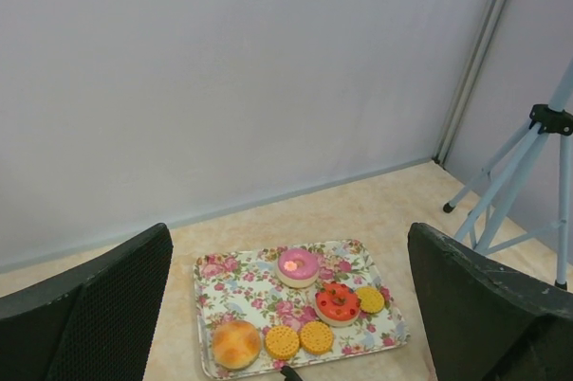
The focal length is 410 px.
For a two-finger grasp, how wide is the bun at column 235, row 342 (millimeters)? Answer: approximately 64 millimetres
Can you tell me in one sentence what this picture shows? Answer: A floral tray holding toy-like cakes, a bun and round yellow biscuits sits on a light wooden surface, with dark gripper fingers at the lower corners and a light blue tripod-like stand on the right.
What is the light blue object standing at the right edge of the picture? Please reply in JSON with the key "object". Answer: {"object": "tripod-like stand"}
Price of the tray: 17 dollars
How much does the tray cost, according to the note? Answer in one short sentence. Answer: The tray costs 17 dollars.
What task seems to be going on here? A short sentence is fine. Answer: A gripper seems to be about to pick up or arrange food items on a tray.
